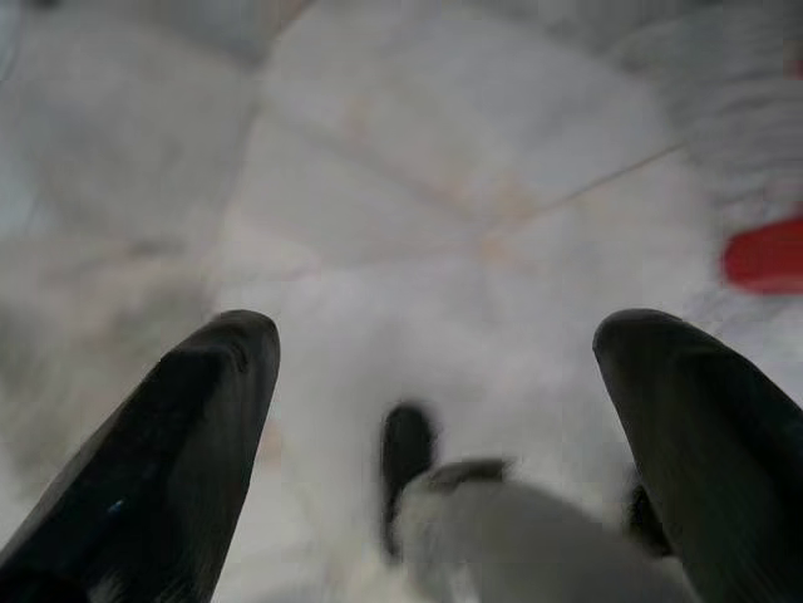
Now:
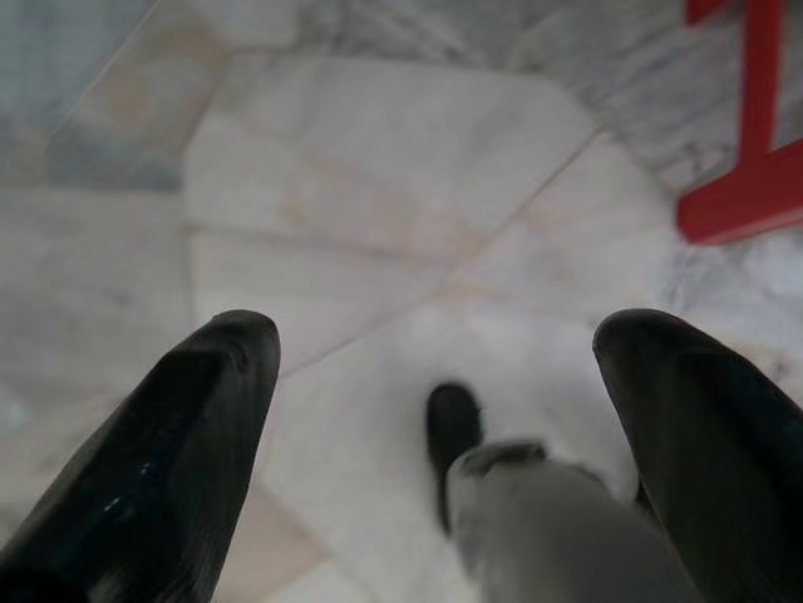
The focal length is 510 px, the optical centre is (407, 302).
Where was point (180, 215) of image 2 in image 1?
[253, 91]
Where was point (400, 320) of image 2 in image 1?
[425, 260]
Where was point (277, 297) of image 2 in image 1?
[317, 197]
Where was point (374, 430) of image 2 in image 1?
[364, 354]
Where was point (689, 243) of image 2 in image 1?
[727, 282]
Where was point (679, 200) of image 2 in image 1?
[731, 238]
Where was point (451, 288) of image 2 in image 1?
[483, 246]
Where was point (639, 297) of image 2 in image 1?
hidden
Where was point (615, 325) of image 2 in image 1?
on the gripper
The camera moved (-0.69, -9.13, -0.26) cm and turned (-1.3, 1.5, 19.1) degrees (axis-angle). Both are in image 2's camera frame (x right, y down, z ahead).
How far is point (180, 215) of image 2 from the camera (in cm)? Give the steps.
In image 1: (253, 91)
Lens distortion: small
With the camera's turn undone = (253, 91) rotated by (1.3, -1.5, -19.1) degrees = (173, 141)
Shift in y = 141 - 215 = -74 px
Pixels from centre = 141 - 302 = -161 px
Depth = (focal length * move down - pixels from centre * move ahead) / shift = (510 * (-9.13) - (-161) * (-0.26)) / (-74) = (-4656.3 - 41.86) / (-74) = -4698.16 / (-74) = 63.5 cm
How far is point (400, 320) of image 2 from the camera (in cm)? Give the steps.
In image 1: (425, 260)
Lens distortion: small
With the camera's turn undone = (425, 260) rotated by (1.3, -1.5, -19.1) degrees = (395, 247)
Shift in y = 247 - 320 = -73 px
Pixels from centre = 247 - 302 = -55 px
Depth = (focal length * move down - pixels from centre * move ahead) / shift = (510 * (-9.13) - (-55) * (-0.26)) / (-73) = (-4656.3 - 14.3) / (-73) = -4670.6 / (-73) = 64.0 cm
